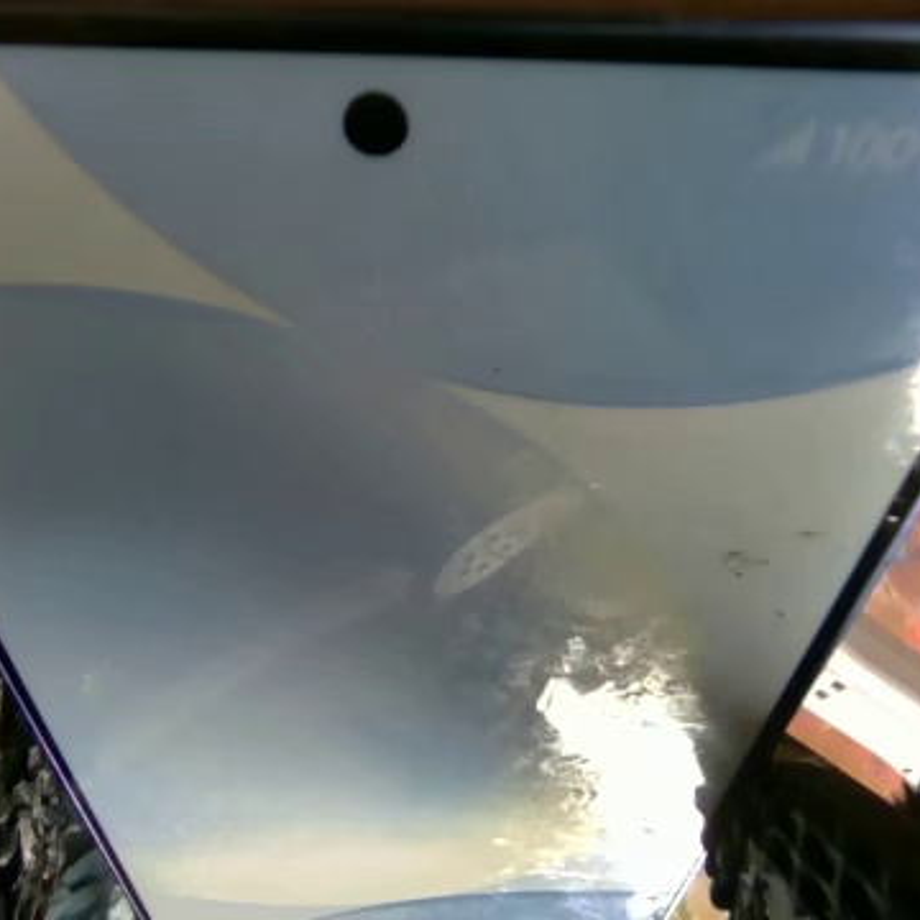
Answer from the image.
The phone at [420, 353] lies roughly 0.055 m from the fingertips.
